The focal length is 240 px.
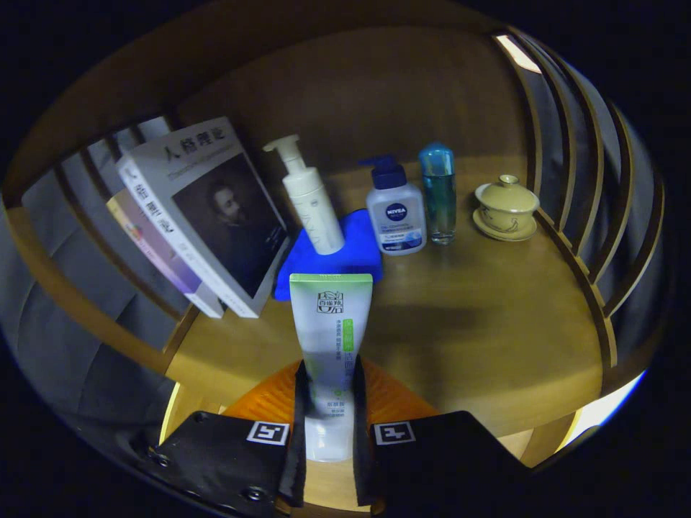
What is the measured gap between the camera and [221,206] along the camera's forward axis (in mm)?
232

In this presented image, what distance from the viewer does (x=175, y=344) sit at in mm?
258

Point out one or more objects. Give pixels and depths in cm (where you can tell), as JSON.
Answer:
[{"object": "saucer", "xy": [499, 235], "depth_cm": 24.4}, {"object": "white-and-green tube", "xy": [330, 338]}, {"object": "wooden tabletop", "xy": [488, 338], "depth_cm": 17.6}, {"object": "white pump bottle", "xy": [312, 201], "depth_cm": 26.3}, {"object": "dark blue pump", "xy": [396, 216], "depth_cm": 24.8}, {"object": "blue cloth", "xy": [358, 252], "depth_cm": 29.1}]

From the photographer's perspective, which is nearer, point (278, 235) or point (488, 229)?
point (488, 229)

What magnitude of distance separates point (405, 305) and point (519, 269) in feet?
0.482

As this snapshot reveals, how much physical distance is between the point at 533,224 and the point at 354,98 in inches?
11.92

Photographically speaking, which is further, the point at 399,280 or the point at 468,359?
the point at 399,280

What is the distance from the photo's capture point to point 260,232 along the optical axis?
0.967ft

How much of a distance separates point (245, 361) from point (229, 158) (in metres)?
0.279

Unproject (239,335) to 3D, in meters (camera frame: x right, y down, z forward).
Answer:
(-0.132, 0.109, 0.258)

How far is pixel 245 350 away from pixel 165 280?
0.175 metres

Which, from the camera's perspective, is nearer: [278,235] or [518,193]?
[518,193]

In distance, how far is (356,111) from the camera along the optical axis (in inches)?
10.10

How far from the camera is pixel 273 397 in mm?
88

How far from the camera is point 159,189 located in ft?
0.508

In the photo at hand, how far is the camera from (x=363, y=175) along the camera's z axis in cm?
33.1

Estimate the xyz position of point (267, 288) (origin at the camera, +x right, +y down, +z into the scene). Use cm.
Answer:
(-10.3, 4.5, 29.6)

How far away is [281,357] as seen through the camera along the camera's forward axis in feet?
0.723
